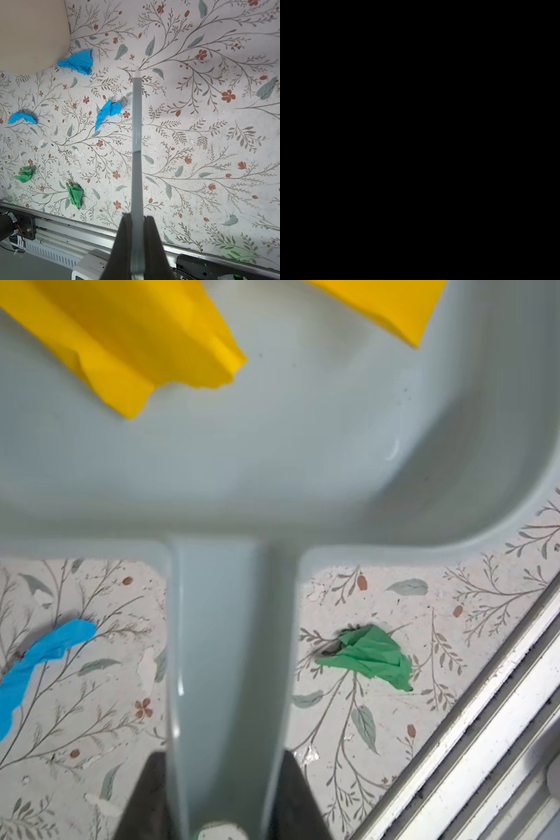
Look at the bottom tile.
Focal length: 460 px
Compute the depth of the pale blue dustpan @ (x=242, y=462) in camera coordinates. (Unit: cm) Approximately 10.1 cm.
What's the z-distance of the surface at (x=249, y=705) from the camera? (Unit: cm) About 7.9 cm.
What's the depth of the surface at (x=280, y=457) in this frame? (Unit: cm) 10.3 cm or so.
Which has the larger depth value, the surface at (x=89, y=431) or the surface at (x=528, y=584)? It's the surface at (x=528, y=584).
